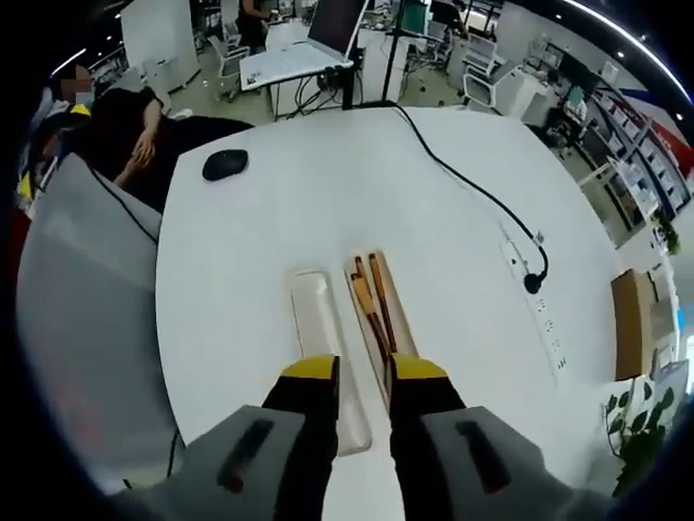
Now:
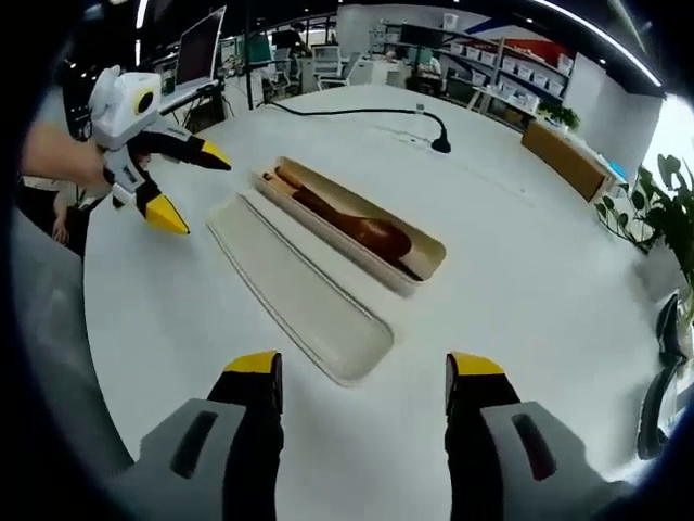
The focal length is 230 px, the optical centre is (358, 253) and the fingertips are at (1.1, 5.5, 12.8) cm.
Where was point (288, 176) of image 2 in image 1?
[377, 275]
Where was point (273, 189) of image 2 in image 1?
[355, 293]
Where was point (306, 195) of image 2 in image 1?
[377, 324]
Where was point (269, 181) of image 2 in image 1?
[355, 281]
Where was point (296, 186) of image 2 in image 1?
[378, 296]
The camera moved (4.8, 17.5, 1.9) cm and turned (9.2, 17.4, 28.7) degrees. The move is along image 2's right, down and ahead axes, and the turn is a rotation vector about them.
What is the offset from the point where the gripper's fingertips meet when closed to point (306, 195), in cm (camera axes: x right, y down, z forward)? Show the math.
In image 1: (377, 324)
Lens distortion: small
Corrected for the turn = (377, 324) rotated by (-9.2, -17.4, -28.7) degrees = (352, 364)
Parallax in y = 364 - 195 = 169 px
Pixels from centre = 364 - 253 = 111 px
Depth = (focal length * move down - pixels from centre * move ahead) / parallax = (230 * 17.5 - 111 * 1.9) / 169 = (4025 - 210.9) / 169 = 3814.1 / 169 = 22.6 cm
Right of the camera: about -5.3 cm
Down from the camera: about -5.9 cm
From the fingertips = (right, down, depth) - fingertips = (-5.3, -5.9, 22.6) - (1.1, 5.5, 12.8) = (-6.4, -11.4, 9.8) cm
Between the fingers? no
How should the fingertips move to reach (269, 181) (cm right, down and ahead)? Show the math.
In image 1: (355, 281)
Lens distortion: small
Corrected for the turn = (355, 281) rotated by (-9.2, -17.4, -28.7) degrees = (309, 336)
Parallax in y = 336 - 181 = 155 px
Pixels from centre = 336 - 253 = 83 px
Depth = (focal length * move down - pixels from centre * move ahead) / parallax = (230 * 17.5 - 83 * 1.9) / 155 = (4025 - 157.7) / 155 = 3867.3 / 155 = 25.0 cm
Right of the camera: about -10.6 cm
Down from the camera: about -8.5 cm
From the fingertips = (right, down, depth) - fingertips = (-10.6, -8.5, 25.0) - (1.1, 5.5, 12.8) = (-11.7, -14.0, 12.2) cm
Between the fingers? no
